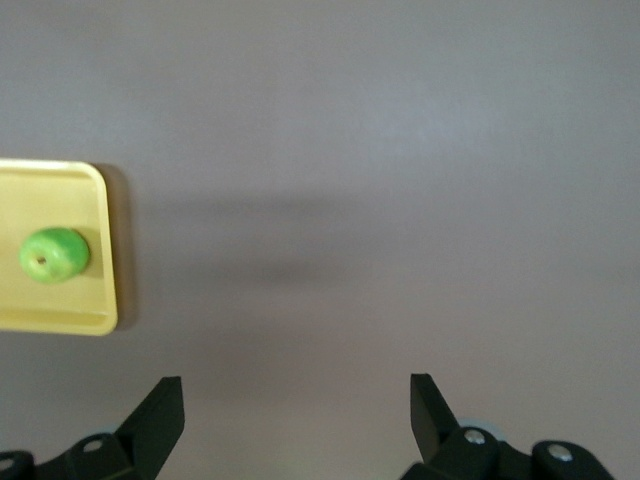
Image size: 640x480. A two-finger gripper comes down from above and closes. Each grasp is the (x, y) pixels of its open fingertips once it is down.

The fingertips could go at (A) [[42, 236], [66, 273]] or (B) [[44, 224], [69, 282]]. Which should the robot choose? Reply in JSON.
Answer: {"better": "B", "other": "too_narrow"}

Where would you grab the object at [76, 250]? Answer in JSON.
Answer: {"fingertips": [[42, 225], [69, 282]]}

